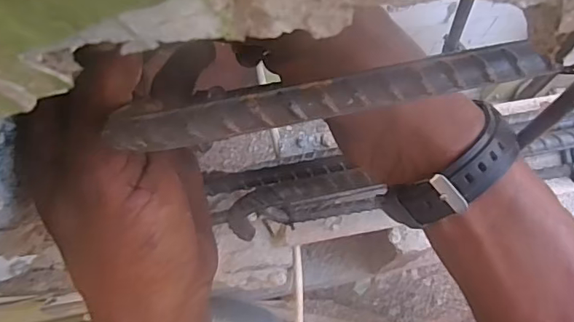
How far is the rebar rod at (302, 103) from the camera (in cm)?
15.1
